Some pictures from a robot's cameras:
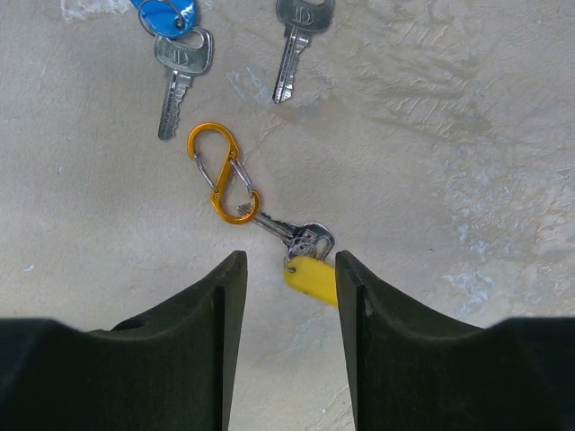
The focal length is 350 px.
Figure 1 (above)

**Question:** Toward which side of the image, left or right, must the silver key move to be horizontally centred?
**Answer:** Right.

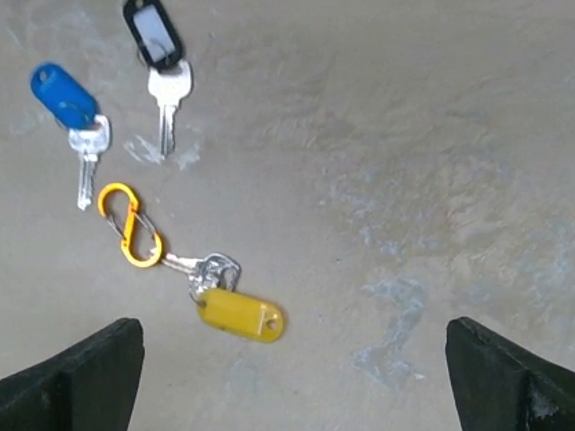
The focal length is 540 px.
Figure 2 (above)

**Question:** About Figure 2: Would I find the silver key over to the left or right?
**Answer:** Left.

